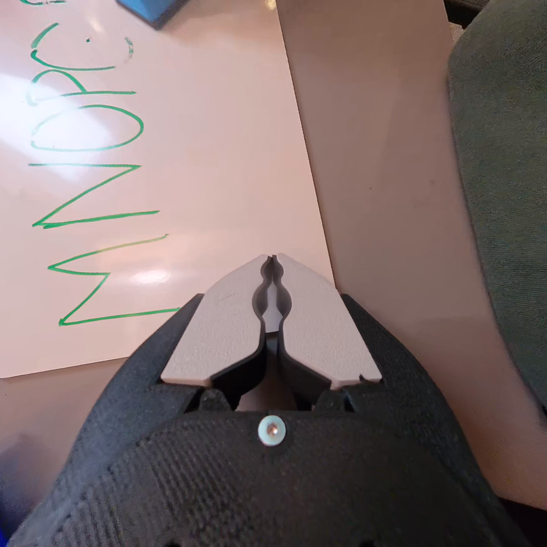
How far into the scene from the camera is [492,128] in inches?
5.49

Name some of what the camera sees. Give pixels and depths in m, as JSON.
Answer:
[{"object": "beige table", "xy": [385, 177], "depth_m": 0.154}, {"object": "white whiteboard", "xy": [207, 148], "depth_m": 0.161}, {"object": "dark grey-green upholstered chair", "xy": [503, 177], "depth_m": 0.134}]

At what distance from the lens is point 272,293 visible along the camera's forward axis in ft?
0.474

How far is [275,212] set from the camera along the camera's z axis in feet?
0.501

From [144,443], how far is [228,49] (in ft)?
0.777

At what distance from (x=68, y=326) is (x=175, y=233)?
8.9 centimetres

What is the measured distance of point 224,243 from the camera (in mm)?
151

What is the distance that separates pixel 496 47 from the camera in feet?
0.434

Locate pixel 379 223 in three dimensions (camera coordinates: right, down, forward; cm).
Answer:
(6.9, -3.3, 15.0)

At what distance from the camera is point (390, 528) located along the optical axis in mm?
38

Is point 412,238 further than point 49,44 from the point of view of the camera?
No

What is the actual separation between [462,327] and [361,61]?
7.66 inches

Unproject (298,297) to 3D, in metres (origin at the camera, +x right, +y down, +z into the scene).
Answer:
(0.010, 0.010, 0.094)

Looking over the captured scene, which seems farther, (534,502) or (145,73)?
(145,73)

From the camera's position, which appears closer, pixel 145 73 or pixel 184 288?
pixel 184 288

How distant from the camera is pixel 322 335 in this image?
7.8cm

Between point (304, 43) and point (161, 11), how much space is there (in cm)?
10.9

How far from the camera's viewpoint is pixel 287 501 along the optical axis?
1.59 inches
